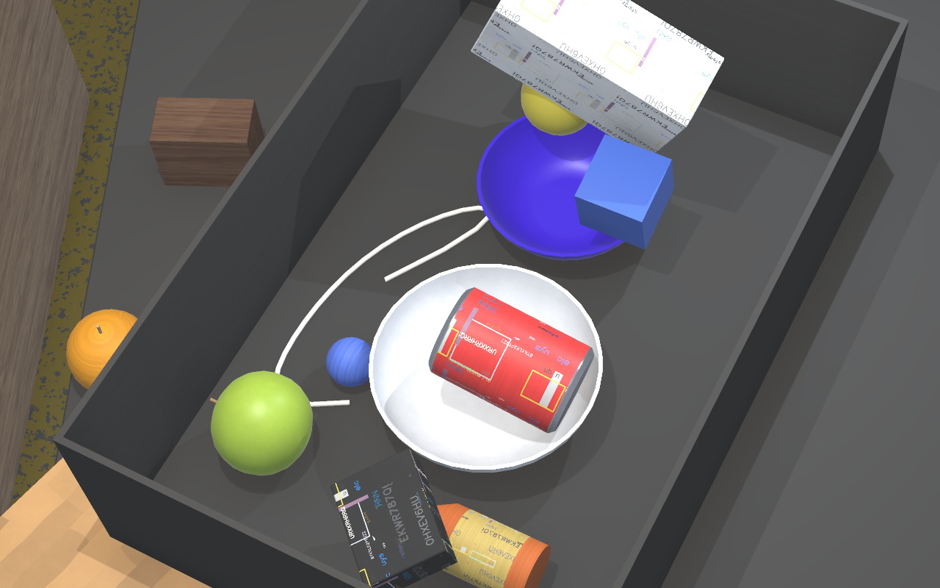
measured distance point 396,535 to the block at 204,139: 0.41 m
the cube at 625,191 to point 668,290 dist: 0.12 m
the ball at 349,361 ↔ point 876,220 distance: 0.46 m
camera depth of the cube at 625,191: 1.38 m
the ball at 349,361 camera range: 1.39 m
point 400,305 range from camera: 1.40 m
